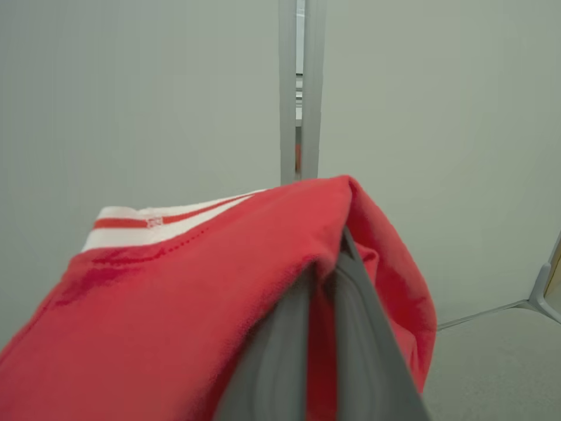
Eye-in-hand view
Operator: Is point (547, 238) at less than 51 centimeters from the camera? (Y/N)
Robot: N
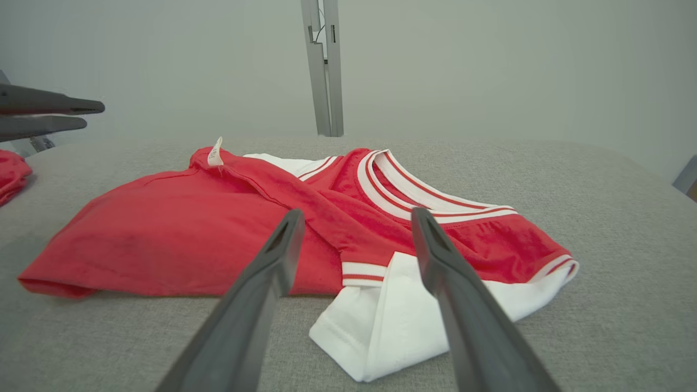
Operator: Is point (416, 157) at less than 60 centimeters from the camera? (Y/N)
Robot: Y
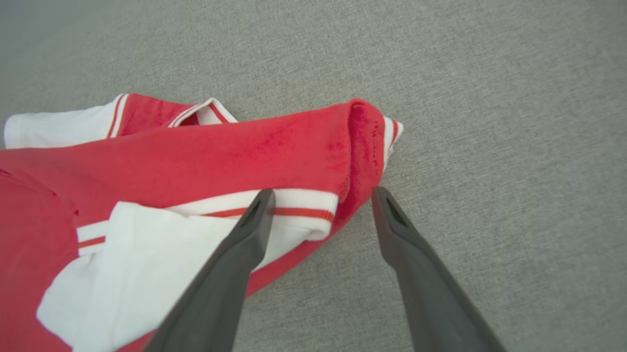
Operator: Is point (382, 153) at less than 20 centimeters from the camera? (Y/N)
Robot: Y
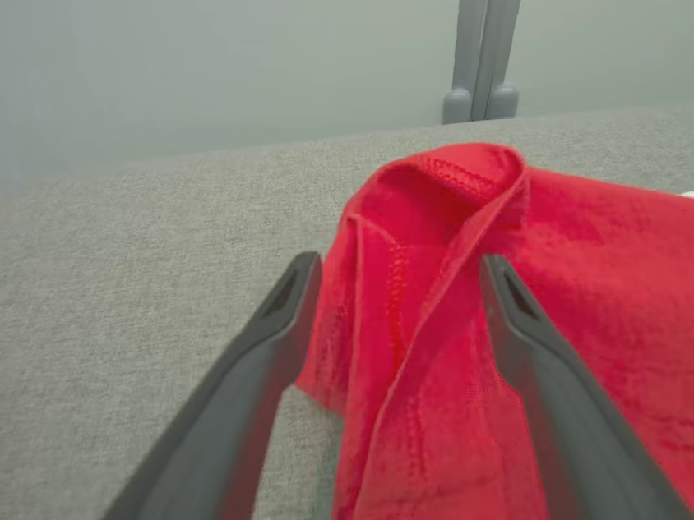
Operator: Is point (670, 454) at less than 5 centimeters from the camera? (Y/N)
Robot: N
